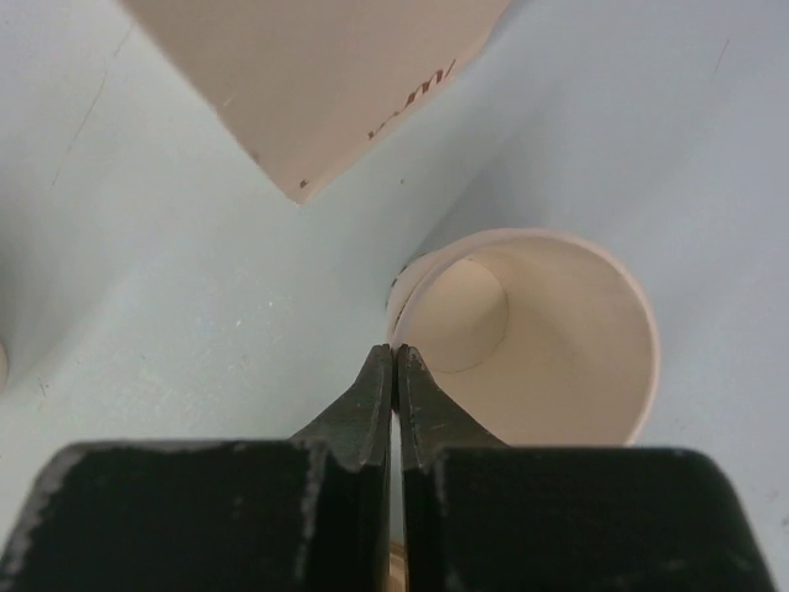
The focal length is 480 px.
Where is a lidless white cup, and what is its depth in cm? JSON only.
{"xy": [527, 321], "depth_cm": 22.9}
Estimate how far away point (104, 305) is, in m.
0.251
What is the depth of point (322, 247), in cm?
26.0
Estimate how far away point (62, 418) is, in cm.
25.6
